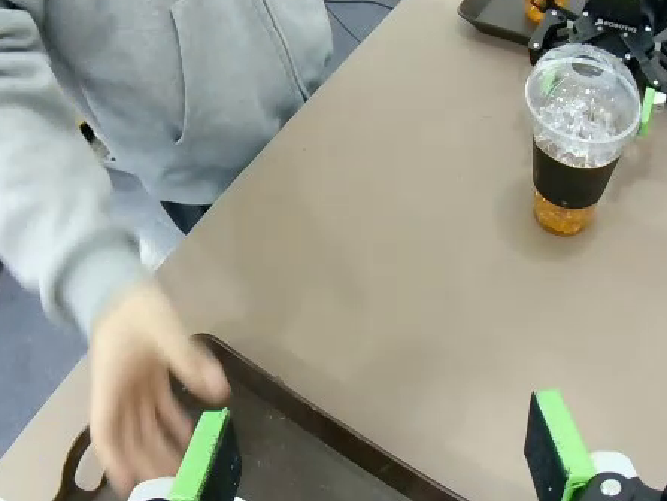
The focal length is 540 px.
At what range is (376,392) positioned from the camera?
43.1 cm

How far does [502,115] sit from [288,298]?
0.989 ft

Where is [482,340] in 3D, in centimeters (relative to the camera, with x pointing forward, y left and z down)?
(43.6, -12.5, 7.5)

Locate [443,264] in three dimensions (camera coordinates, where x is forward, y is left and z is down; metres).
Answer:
(0.480, -0.099, 0.013)

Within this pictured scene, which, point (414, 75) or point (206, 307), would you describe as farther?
point (414, 75)

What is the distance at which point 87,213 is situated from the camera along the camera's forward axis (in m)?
0.357

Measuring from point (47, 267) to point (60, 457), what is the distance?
0.738 ft

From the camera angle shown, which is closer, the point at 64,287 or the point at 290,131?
the point at 64,287

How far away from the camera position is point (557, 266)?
0.455 meters

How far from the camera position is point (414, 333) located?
17.79 inches

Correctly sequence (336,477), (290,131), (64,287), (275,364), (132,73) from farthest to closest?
(290,131) > (132,73) > (275,364) > (336,477) > (64,287)

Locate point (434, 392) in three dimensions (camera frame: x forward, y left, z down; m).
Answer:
(0.422, -0.083, 0.114)

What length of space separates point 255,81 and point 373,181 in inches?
7.36

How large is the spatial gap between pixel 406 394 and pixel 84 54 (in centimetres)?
43.6

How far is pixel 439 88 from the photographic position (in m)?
0.595

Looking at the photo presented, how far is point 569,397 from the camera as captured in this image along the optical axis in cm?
39.4

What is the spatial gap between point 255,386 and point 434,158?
0.943ft

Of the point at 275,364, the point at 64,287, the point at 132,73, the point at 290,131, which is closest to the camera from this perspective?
the point at 64,287

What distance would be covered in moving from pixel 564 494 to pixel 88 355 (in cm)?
50.3

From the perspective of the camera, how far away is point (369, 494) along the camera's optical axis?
0.386m

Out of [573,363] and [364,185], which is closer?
[573,363]

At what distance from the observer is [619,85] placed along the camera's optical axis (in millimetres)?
346

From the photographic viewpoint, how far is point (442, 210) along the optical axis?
0.510m
